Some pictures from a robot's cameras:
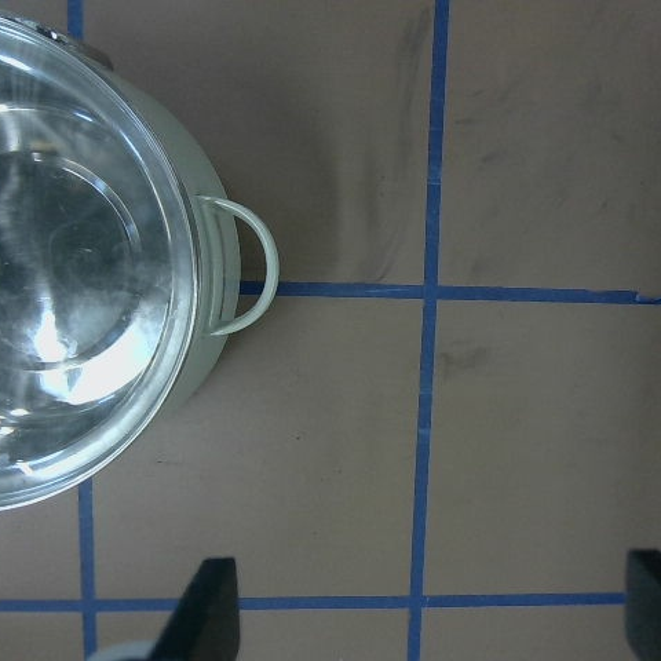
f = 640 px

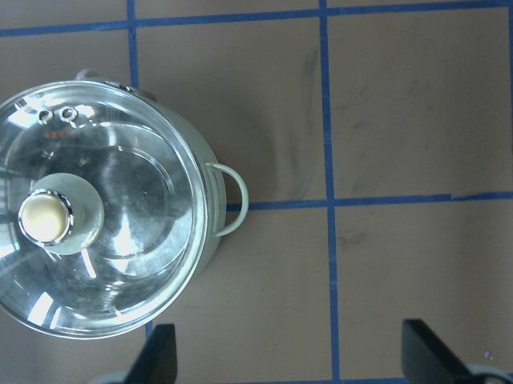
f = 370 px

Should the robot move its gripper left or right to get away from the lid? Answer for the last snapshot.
Right.

